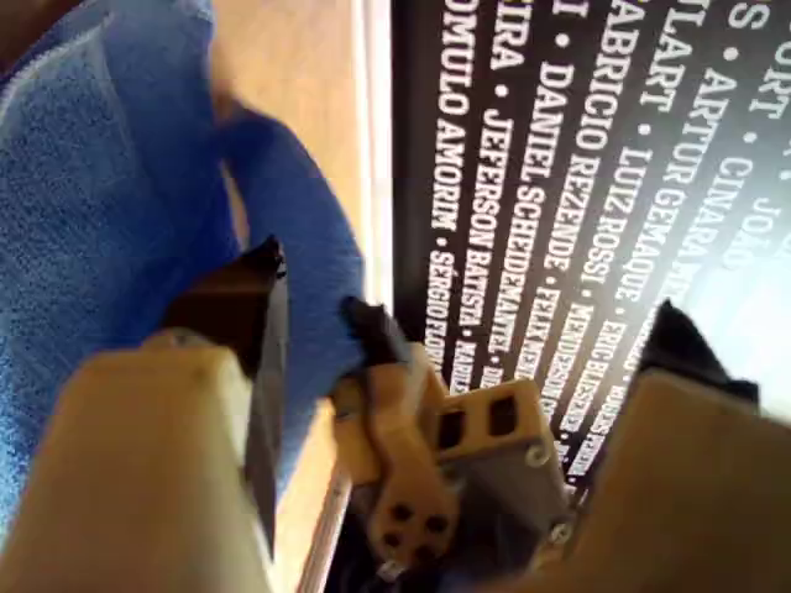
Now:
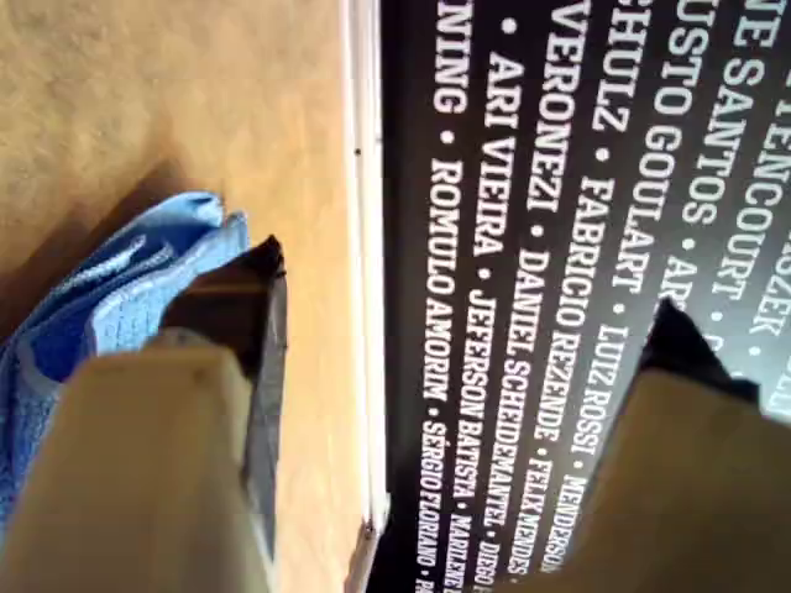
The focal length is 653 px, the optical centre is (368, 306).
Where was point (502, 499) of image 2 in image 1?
[507, 327]
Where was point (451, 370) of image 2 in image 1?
[461, 199]
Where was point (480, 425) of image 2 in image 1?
[488, 255]
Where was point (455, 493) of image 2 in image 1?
[461, 321]
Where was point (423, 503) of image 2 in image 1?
[429, 331]
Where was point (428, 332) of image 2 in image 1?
[438, 158]
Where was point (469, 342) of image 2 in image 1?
[481, 168]
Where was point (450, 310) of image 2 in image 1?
[463, 133]
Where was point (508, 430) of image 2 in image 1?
[517, 259]
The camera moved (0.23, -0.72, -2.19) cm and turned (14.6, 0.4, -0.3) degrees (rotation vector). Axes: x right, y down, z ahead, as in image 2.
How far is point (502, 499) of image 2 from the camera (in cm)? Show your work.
Match in image 1: (507, 327)
Lens distortion: small
Without the rotation = (507, 327) rotated by (-14.6, -0.4, 0.3) degrees = (507, 499)
Shift in x = 507 − 502 = 5 px, too small to triangulate
Depth by eye ≈ 85.2 cm
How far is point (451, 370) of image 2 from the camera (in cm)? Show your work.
Match in image 1: (461, 199)
Lens distortion: small
Without the rotation = (461, 199) rotated by (-14.6, -0.4, 0.3) degrees = (456, 367)
Shift in x = 456 − 451 = 5 px, too small to triangulate
Depth by eye ≈ 73.7 cm
